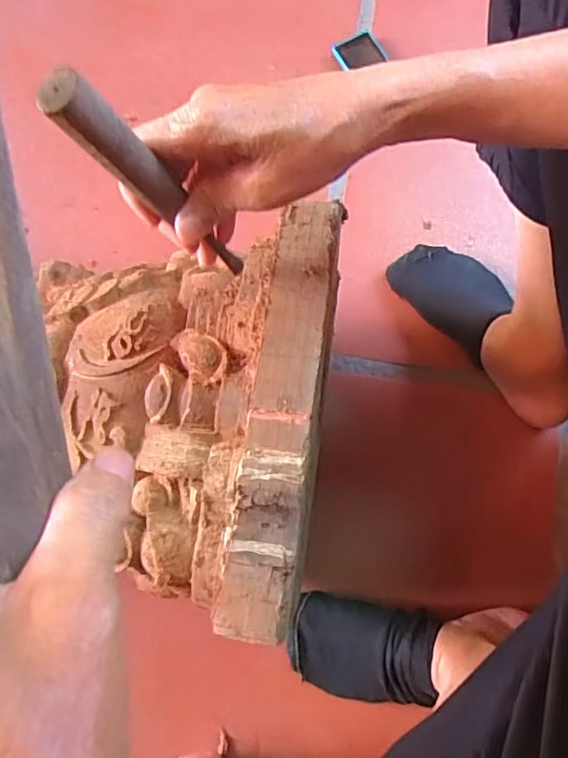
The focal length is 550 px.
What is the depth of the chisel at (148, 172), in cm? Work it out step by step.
Opposite edges: (46, 78), (240, 273)
Physical span ≈ 14.4 cm
Apparent span = √((240 - 46)² + (273 - 78)²) = 275 px
Distance from the camera = focal length × physical span / apparent span = 550 × 14.4 / 275 = 28.8 cm
